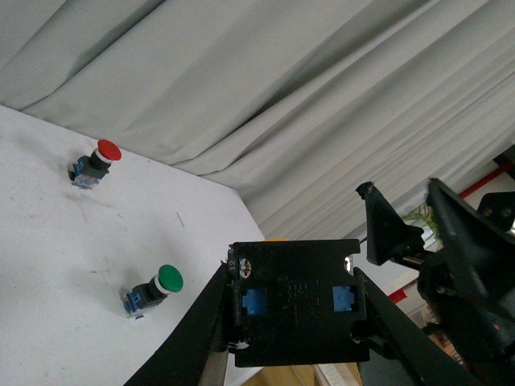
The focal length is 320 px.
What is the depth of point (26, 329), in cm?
30.4
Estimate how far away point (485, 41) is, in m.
0.829
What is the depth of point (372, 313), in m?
0.077
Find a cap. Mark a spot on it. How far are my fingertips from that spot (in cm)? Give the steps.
Where the fingertips would meet: pixel (286, 264), depth ≈ 10.2 cm
Cap: pixel (170, 277), depth ≈ 40.6 cm
Ahead = object depth - fingertip depth = 40.6 - 10.2 = 30.4 cm
Right of the fingertips ≈ -12.0 cm
Down from the fingertips ≈ 8.1 cm
Distance = √(ahead² + right² + down²) = √(30.4² + (-12.0)² + 8.1²) = 33.7 cm
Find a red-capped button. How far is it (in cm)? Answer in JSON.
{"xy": [108, 149], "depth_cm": 46.9}
